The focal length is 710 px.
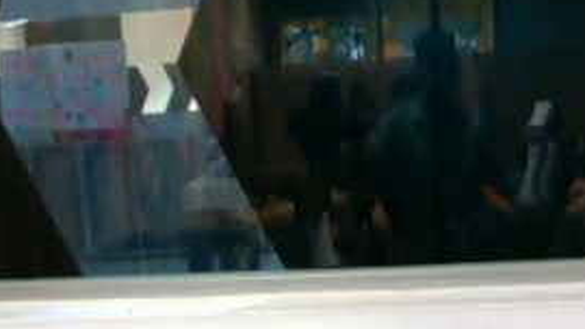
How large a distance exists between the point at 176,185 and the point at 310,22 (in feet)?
0.687

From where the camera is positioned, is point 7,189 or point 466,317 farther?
point 7,189

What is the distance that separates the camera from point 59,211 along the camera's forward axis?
0.720 meters

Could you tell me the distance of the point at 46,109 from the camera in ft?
2.325

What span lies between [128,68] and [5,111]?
136 mm

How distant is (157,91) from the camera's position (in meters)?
0.703

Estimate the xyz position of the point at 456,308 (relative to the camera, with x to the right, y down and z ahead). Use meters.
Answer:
(0.154, 0.136, 0.665)

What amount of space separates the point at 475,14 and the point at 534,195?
7.30 inches

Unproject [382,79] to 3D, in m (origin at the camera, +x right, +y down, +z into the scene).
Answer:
(0.087, -0.083, 0.690)

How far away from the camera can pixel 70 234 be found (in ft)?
2.369

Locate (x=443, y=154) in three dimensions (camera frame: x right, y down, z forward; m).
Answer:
(0.147, -0.009, 0.694)

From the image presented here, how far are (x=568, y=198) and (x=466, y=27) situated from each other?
19.4 centimetres

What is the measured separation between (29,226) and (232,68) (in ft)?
0.880

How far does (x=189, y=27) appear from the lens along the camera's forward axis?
694 mm

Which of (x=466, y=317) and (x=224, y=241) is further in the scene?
(x=224, y=241)

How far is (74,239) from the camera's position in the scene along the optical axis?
72.2 centimetres

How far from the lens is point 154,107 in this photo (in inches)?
27.75

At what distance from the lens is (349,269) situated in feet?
2.336

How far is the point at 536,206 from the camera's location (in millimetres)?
695

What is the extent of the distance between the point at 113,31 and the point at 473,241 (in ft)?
1.355
